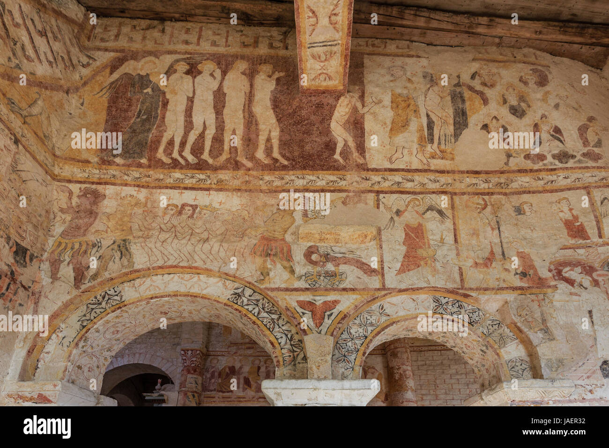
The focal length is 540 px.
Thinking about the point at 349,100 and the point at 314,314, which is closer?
the point at 314,314

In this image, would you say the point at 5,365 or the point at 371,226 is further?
the point at 371,226

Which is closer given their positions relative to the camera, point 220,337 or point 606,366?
point 606,366

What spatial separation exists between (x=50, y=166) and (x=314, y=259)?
3.54m

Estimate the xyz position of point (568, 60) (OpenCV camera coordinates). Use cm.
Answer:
(399, -248, 823)

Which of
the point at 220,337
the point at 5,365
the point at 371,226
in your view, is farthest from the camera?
the point at 220,337

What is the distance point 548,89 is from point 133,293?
642 centimetres

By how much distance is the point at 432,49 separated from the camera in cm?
820

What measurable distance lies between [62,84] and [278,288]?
156 inches

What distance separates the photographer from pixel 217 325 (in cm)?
1048

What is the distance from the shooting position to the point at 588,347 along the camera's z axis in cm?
632

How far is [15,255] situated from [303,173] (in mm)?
3610

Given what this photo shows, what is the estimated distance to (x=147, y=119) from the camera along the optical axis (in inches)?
296

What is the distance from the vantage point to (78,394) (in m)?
6.12

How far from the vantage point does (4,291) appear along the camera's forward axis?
228 inches

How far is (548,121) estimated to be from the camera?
771 centimetres

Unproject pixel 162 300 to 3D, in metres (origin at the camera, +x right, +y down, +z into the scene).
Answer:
(-1.71, 0.92, 6.56)

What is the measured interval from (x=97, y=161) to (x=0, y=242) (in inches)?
72.5

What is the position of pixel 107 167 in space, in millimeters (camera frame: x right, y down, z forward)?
(-2584, -742, 7156)

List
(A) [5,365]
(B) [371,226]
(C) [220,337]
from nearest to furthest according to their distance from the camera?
(A) [5,365] → (B) [371,226] → (C) [220,337]

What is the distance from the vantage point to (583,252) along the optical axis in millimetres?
6867

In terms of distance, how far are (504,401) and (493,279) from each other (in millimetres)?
1447

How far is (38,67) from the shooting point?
22.1 feet
